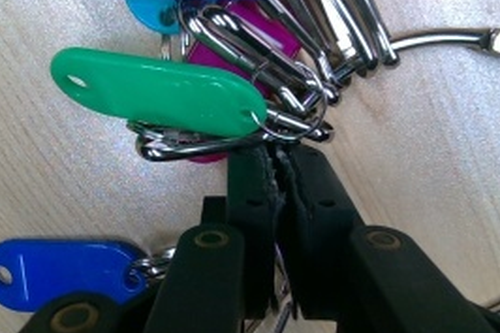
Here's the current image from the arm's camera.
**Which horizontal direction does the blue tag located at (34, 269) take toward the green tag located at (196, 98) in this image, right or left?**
right

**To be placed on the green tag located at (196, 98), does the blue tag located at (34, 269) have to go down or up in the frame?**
up

